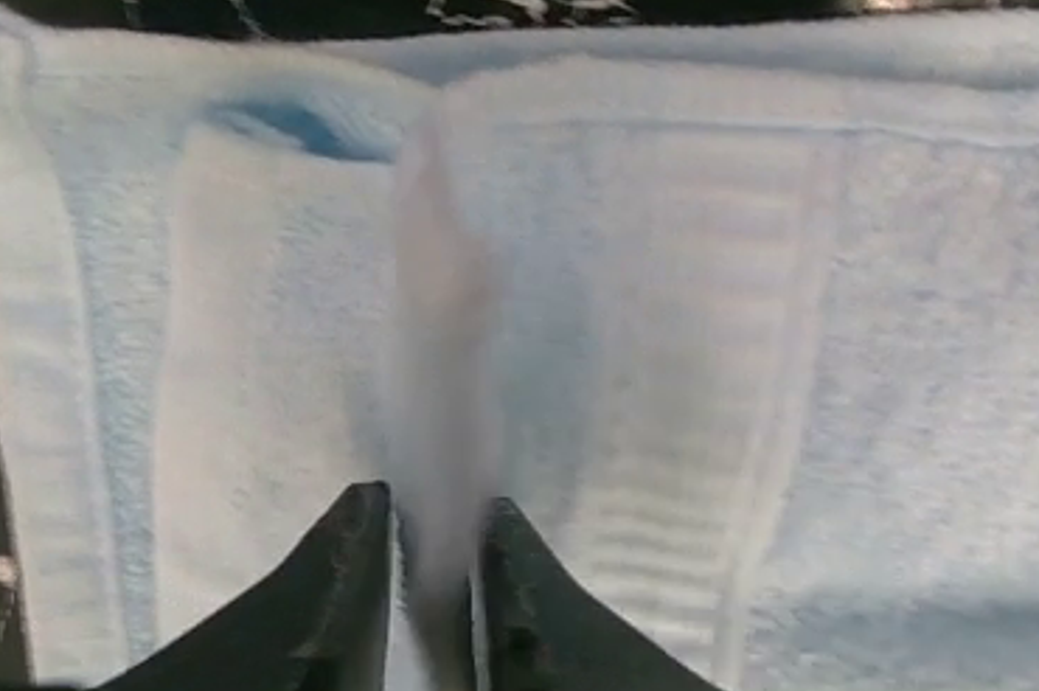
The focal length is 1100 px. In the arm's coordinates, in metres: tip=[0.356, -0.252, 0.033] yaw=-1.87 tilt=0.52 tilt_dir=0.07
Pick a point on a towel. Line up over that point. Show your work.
Towel: at (919, 352)
Spot straight below the gripper: (454, 473)
Error right in the image ≈ 0.063 m
Error up in the image ≈ 0.025 m
Image right, in the arm's axes = (cos(yaw), sin(yaw)) = (cos(-1.87), sin(-1.87)) = (-0.295, -0.956)
Image up, in the arm's axes = (-sin(yaw), cos(yaw)) = (0.956, -0.295)
Move = error right × image right + error up × image up = 0.063 × (-0.295, -0.956) + 0.025 × (0.956, -0.295) = (0.005, -0.068) m
Goal = tip + move = (0.356, -0.252) + (0.005, -0.068) = (0.361, -0.320) m
Length of the move = √(0.005² + (-0.068)²) = 0.068 m
Lined up already (within 0.02 m)? 0.068 ≥ 0.02, so no
